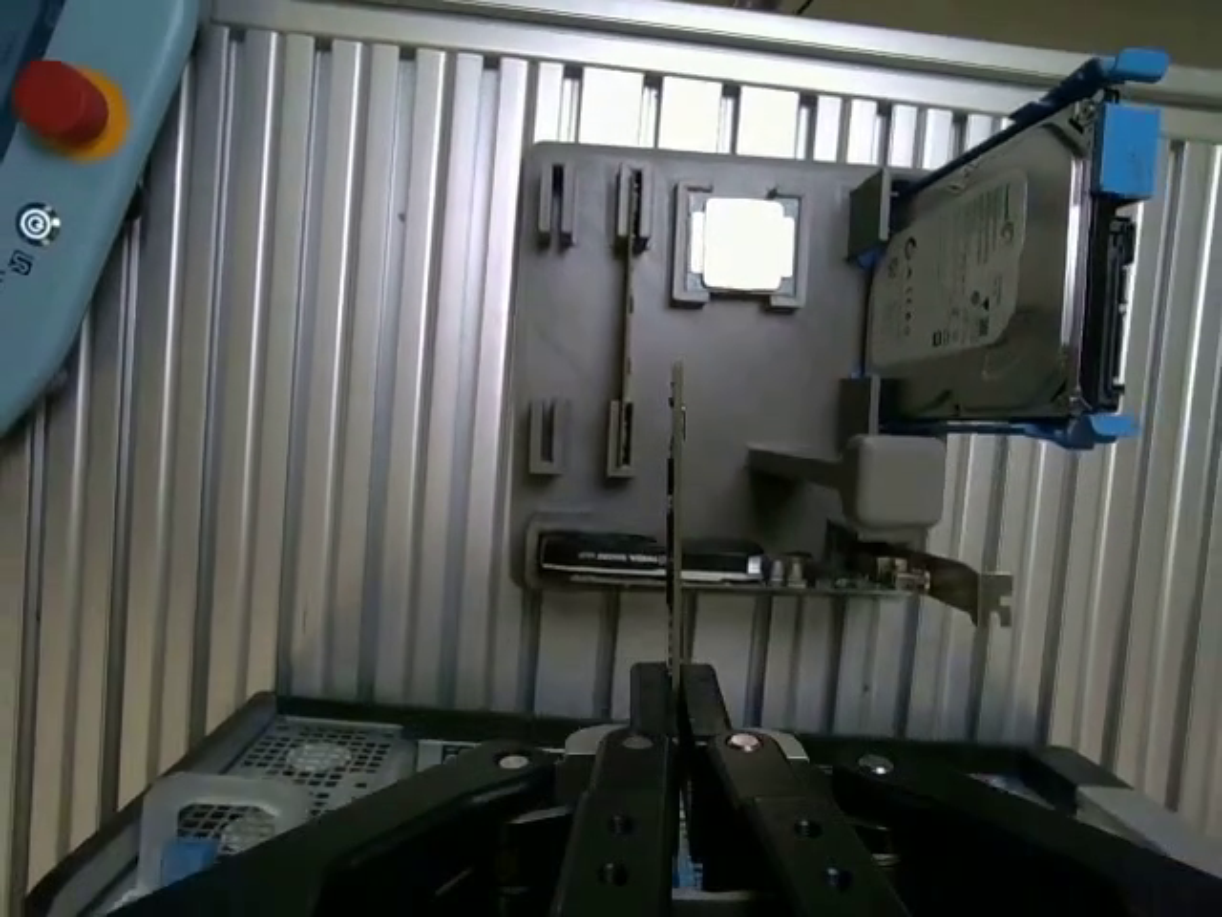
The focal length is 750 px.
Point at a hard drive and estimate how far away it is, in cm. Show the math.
Pixel: (999, 287)
Edge pixels: (1000, 142), (1000, 421)
Size in the image = 421 - 142 = 279 px
Actual size ≈ 10.1 cm
Distance = focal length · actual size / size in the image = 750 · 10.1 / 279 = 27.2 cm
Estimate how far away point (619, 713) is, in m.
0.383
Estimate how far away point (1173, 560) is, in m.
0.404
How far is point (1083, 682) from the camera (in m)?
0.403
